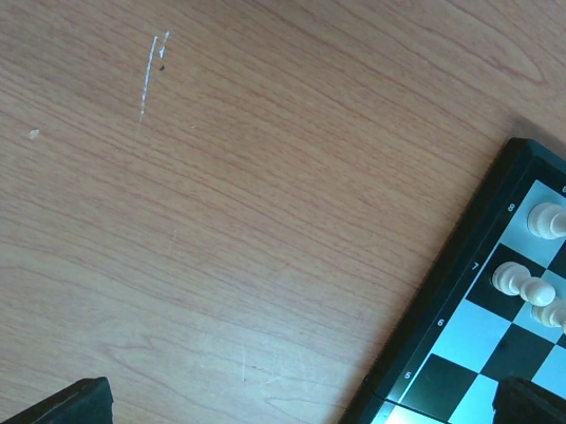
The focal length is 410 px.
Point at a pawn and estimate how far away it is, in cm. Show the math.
Pixel: (511, 278)
Endpoints: (495, 270), (552, 299)
Span in pixels = sqrt((552 - 495)**2 + (299 - 270)**2) = 64 px
Actual span ~ 2.8 cm
Distance = focal length * actual span / span in pixels = 410 * 2.8 / 64 = 17.9 cm
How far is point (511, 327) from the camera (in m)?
0.210
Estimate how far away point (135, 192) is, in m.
0.179
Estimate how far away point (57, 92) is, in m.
0.164
